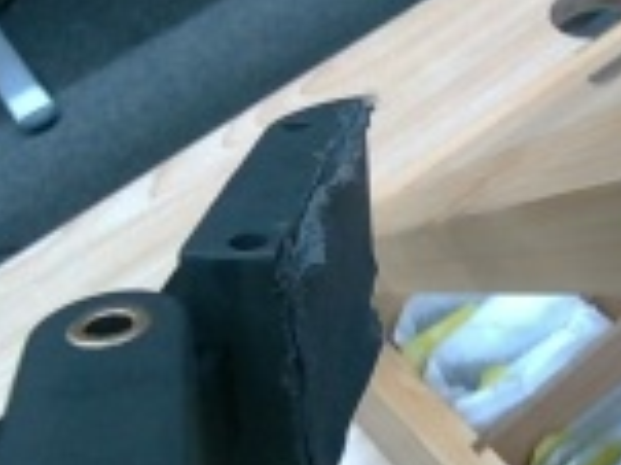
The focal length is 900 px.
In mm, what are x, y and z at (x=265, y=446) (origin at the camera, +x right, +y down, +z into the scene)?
(-4, 20, 87)

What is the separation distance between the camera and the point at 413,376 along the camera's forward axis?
9.54 inches

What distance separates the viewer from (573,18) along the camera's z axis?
1.467ft

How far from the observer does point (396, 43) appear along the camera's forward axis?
0.474 m

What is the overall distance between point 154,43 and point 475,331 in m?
1.604

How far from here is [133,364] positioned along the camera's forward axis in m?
0.074

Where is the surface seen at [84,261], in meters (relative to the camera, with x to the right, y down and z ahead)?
(-0.096, 0.012, 0.428)

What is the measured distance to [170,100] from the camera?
1.651 meters

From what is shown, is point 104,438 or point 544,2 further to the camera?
point 544,2

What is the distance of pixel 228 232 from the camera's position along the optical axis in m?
0.085

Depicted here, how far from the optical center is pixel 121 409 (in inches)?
2.72

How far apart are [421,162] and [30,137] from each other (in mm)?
1394

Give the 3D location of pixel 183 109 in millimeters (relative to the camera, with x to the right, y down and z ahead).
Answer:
(-210, -216, 1629)

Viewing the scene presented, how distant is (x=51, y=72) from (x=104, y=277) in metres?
1.493

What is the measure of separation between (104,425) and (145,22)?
6.122ft

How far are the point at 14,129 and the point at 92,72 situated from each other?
6.93 inches

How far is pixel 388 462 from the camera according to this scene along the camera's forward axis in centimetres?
31.2

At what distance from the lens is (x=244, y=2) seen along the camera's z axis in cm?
181.1

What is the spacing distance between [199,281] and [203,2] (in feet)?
6.030
